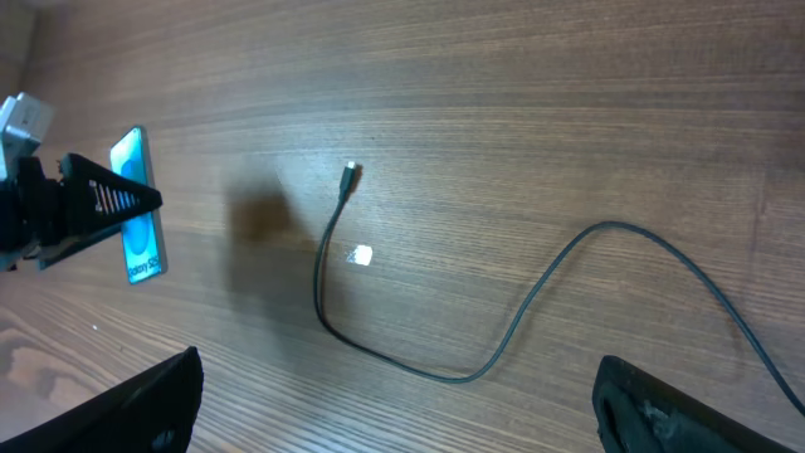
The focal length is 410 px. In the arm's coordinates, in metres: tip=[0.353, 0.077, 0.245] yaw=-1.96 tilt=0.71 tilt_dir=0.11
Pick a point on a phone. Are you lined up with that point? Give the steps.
Phone: at (130, 156)
Spot straight below the gripper: (521, 323)
Offset right in the image ≈ -0.342 m
Offset up in the image ≈ 0.152 m
Image right, in the arm's axes = (cos(yaw), sin(yaw)) = (cos(-1.96), sin(-1.96)) = (-0.379, -0.925)
Image up, in the arm's axes = (-sin(yaw), cos(yaw)) = (0.925, -0.379)
Move = offset right · image right + offset up · image up = -0.342 · (-0.379, -0.925) + 0.152 · (0.925, -0.379) = (0.270, 0.259) m
Goal = tip + move = (0.353, 0.077) + (0.270, 0.259) = (0.623, 0.336) m
Distance to move = √(0.270² + 0.259²) = 0.374 m
Lined up (within 0.02 m)? 0.374 ≥ 0.02, so no
